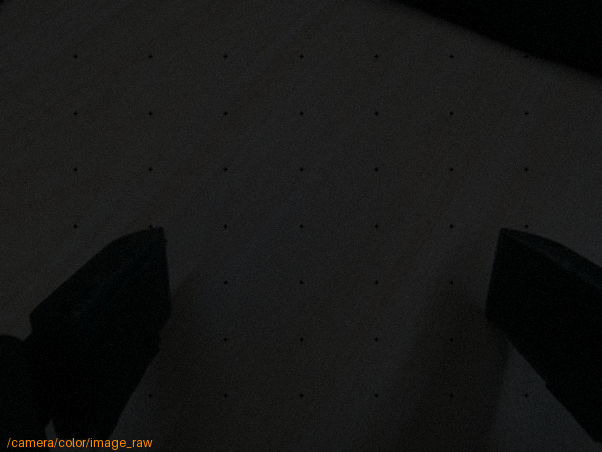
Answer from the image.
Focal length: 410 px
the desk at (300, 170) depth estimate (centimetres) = 12.4
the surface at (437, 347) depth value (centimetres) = 10.0
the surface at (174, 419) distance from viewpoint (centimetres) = 9.2
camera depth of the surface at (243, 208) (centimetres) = 11.7
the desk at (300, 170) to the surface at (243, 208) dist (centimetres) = 2.1
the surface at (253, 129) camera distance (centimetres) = 13.1
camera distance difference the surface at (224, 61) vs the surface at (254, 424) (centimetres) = 5.3
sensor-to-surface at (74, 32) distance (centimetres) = 15.1
